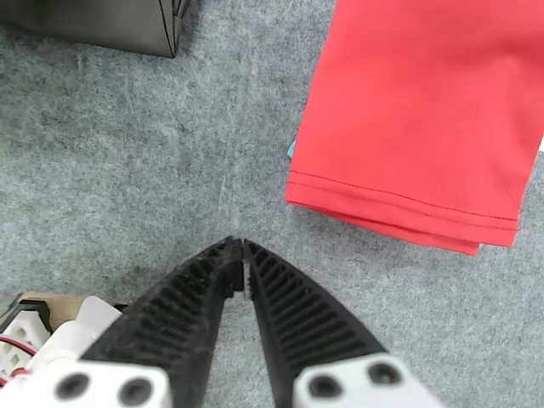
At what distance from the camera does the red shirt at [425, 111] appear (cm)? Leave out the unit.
23.3
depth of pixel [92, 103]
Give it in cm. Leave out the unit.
23.9
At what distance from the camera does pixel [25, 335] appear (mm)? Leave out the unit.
233
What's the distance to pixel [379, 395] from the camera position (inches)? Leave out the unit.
2.8
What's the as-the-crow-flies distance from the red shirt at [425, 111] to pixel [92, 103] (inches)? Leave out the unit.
8.0
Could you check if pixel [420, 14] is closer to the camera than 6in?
No
